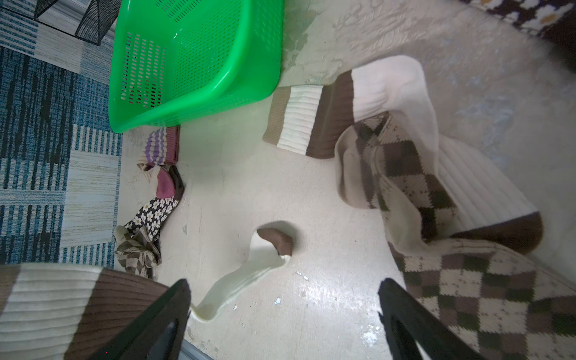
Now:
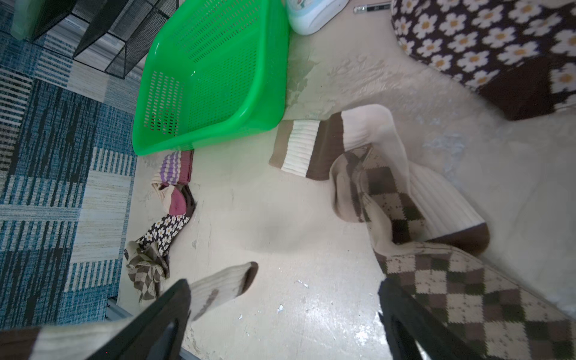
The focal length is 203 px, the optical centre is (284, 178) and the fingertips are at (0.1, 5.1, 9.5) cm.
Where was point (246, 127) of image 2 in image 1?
[233, 96]
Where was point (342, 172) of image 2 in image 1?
[351, 149]
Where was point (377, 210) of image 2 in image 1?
[400, 197]
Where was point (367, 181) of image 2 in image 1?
[384, 159]
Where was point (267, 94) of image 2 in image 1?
[258, 52]
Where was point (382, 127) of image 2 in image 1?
[407, 87]
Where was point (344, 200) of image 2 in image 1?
[352, 182]
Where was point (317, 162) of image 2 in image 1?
[319, 137]
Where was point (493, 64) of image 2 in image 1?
out of view
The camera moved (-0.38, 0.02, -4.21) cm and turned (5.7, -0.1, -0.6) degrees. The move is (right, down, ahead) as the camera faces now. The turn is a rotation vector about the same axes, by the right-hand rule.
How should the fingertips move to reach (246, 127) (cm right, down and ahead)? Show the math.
Match in image 1: (233, 96)
Lens distortion: small, but non-square pixels can throw off triangulation
Estimated depth ≈ 29.6 cm
Right of the camera ≈ -5.6 cm
Down from the camera ≈ -6.9 cm
Offset = (right, down, depth) - fingertips = (-5.6, -6.9, 29.6) - (0.1, 5.1, 9.5) = (-5.7, -12.0, 20.1) cm
Would closing now pinch that exact spot? no
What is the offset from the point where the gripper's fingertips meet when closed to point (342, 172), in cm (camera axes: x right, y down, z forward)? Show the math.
Match in image 1: (351, 149)
Lens distortion: small
With the camera's turn undone = (351, 149) rotated by (-5.7, 0.1, 0.6) degrees = (351, 170)
Shift in x = 351 - 342 = 9 px, too small to triangulate
Estimated depth ≈ 23.5 cm
Right of the camera = (x - centre x) * depth / focal length = (342 - 284) * 23.5 / 203 = 6.7 cm
Down from the camera = (y - centre y) * depth / focal length = (172 - 178) * 23.5 / 203 = -0.7 cm
Offset = (right, down, depth) - fingertips = (6.7, -0.7, 23.5) - (0.1, 5.1, 9.5) = (6.6, -5.8, 14.0) cm
Would closing now pinch that exact spot? no
